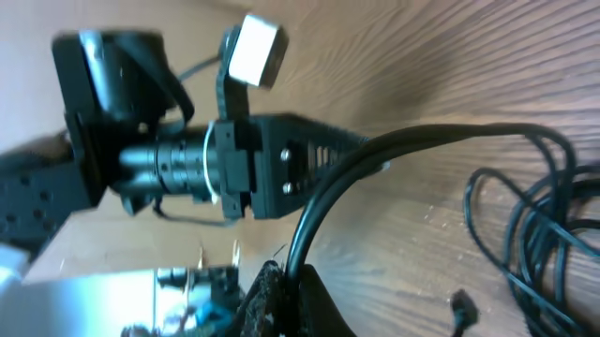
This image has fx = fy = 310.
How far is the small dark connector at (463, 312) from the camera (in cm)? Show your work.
Actual size ≈ 2.0 cm
Edge pixels: (453, 313), (478, 312)
Apparent size = √((478 - 453)² + (313 - 312)²) = 25 px
Distance = focal length · actual size / apparent size = 310 · 2.0 / 25 = 24.8 cm
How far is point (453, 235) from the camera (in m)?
0.26
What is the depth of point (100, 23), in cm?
74.2
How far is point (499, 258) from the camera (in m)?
0.22
